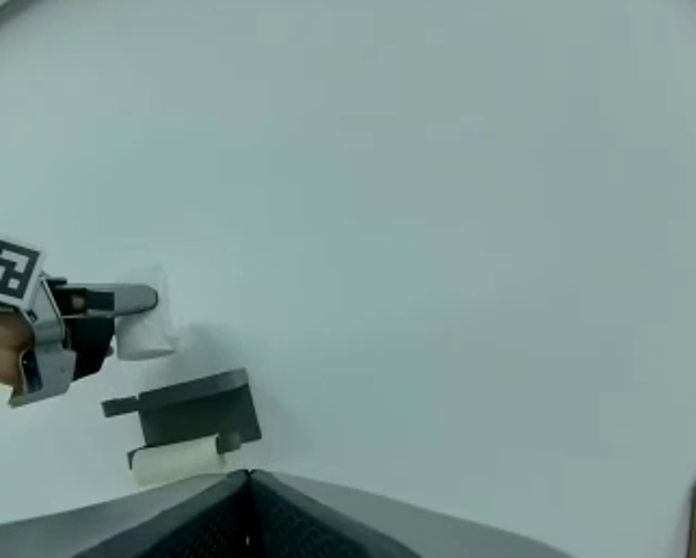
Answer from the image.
Give the depth of the held roll at [143, 323] relative to the camera. A rough figure will do.
From the lens, the held roll at [143, 323] is about 0.29 m away.
Please compare the holder at [195, 409] and the spot at pixel [27, 154] and say which is nearer to the camera.
Of the holder at [195, 409] and the spot at pixel [27, 154], nearest the camera position is the holder at [195, 409].
Would you say the spot at pixel [128, 133] is behind the spot at pixel [362, 461], depth-wise, from the camera's view? Write 1 for yes and 0 for no.
1
How much distance separates the camera from the spot at pixel [1, 360]? A rough figure will do.
The camera is separated from the spot at pixel [1, 360] by 0.17 m.
the depth at the spot at pixel [387, 202]? A rough figure will do.
The range from the camera to the spot at pixel [387, 202] is 0.49 m.
Checking: how far is the held roll at [143, 323] from the holder at [195, 409]? A rough figure will do.
Measured point to point, the held roll at [143, 323] and the holder at [195, 409] are 0.15 m apart.
